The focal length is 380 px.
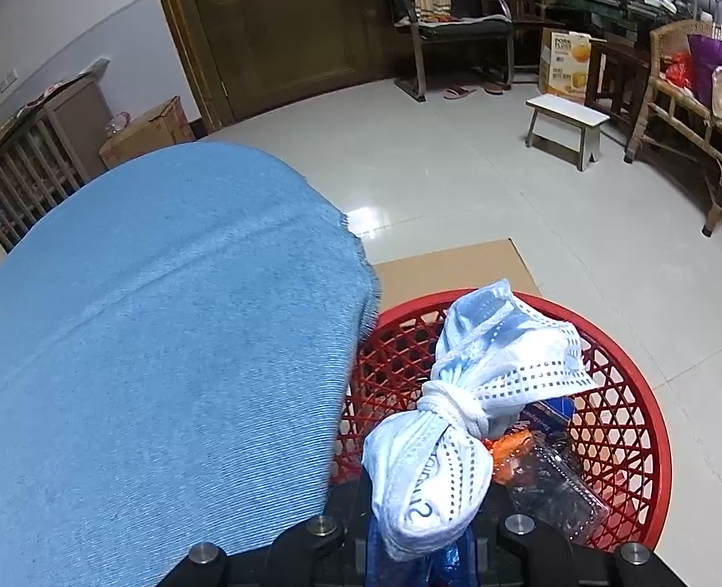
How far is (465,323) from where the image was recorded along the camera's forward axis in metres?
0.113

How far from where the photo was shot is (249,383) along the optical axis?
7.87 inches

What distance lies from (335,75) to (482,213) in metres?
1.695

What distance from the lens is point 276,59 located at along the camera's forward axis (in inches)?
81.72

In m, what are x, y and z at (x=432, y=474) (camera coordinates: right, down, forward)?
(0.016, 0.041, 0.080)

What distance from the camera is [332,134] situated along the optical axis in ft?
5.952

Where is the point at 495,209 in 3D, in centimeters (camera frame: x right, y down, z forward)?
(44.1, -29.3, 121.1)

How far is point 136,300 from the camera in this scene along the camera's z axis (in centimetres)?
27.6

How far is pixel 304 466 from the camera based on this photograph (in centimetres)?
16.3

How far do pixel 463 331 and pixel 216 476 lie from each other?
14.3 cm

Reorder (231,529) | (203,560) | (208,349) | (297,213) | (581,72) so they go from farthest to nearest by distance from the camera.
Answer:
(581,72), (297,213), (208,349), (231,529), (203,560)

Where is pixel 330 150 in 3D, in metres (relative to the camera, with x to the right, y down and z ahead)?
(-0.154, -0.667, 1.694)

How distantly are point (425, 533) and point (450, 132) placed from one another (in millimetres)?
1784

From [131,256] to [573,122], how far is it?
1.479 meters

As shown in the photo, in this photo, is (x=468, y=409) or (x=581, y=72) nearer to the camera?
(x=468, y=409)

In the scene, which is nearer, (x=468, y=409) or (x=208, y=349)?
(x=468, y=409)

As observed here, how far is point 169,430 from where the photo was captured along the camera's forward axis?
19.2 centimetres

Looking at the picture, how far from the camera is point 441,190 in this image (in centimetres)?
132.7

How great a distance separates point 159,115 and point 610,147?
226.0 centimetres

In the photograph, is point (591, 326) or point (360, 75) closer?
point (591, 326)

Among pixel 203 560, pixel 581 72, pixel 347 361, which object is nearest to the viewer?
pixel 203 560

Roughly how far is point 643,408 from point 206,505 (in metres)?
0.287

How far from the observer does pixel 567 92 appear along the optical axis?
171.2 cm
